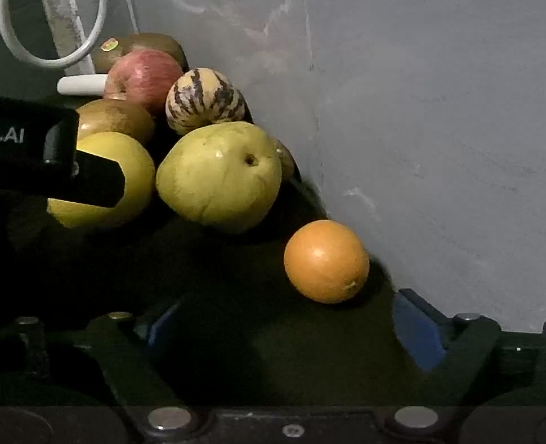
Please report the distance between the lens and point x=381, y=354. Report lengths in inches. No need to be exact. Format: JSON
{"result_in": 6}
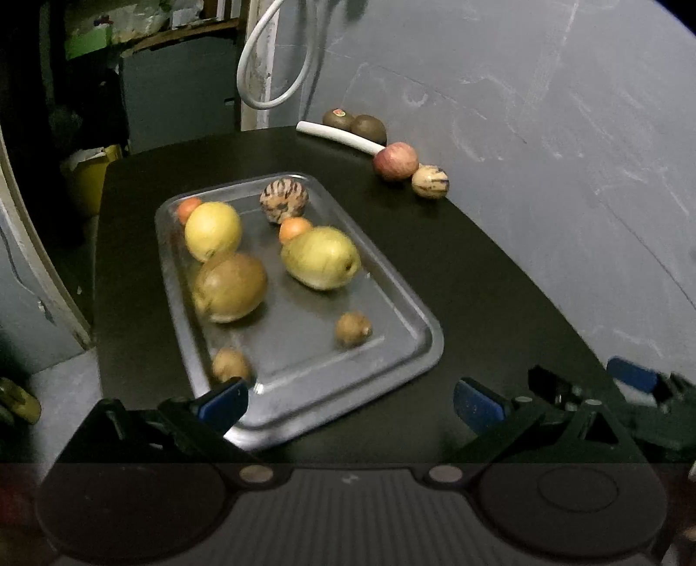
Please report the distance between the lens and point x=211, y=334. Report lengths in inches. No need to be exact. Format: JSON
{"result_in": 10}
